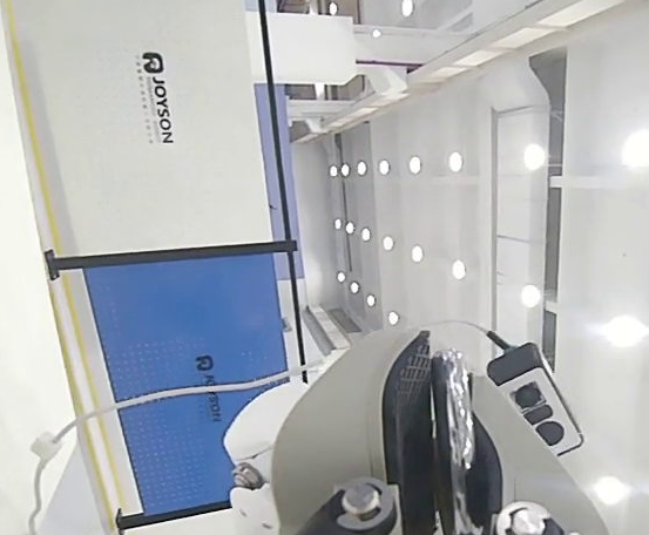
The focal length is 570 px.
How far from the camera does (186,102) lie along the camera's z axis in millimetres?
2401

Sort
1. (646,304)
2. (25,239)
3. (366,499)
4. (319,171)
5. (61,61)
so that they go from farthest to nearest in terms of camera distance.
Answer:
(319,171) > (646,304) > (61,61) > (25,239) > (366,499)

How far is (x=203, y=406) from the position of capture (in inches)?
102.85

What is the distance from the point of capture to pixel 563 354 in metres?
5.132

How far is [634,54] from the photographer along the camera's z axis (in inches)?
158.81

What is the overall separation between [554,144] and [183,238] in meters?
3.860

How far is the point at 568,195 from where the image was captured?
4.895 m

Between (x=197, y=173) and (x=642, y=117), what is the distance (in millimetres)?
3187

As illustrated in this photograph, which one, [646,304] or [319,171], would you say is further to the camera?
[319,171]

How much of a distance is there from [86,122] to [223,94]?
49.9 centimetres

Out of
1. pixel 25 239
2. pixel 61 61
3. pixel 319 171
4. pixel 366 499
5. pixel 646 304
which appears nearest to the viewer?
pixel 366 499

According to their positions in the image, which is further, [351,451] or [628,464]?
[628,464]

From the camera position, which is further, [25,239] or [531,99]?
[531,99]

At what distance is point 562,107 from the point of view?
4979mm

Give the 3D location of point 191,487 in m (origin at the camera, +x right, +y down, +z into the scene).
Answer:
(-0.644, 1.037, 2.697)

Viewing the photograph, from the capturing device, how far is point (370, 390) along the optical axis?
13.1 centimetres

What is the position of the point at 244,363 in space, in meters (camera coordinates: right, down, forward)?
(-0.361, 0.431, 2.633)

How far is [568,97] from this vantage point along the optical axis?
491.2cm

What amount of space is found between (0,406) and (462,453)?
0.446 metres

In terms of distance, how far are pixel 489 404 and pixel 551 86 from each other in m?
5.568

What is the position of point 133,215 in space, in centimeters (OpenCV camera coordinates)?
(-72.5, -18.6, 244.4)

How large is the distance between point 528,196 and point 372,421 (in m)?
5.735

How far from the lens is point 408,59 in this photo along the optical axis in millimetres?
6402
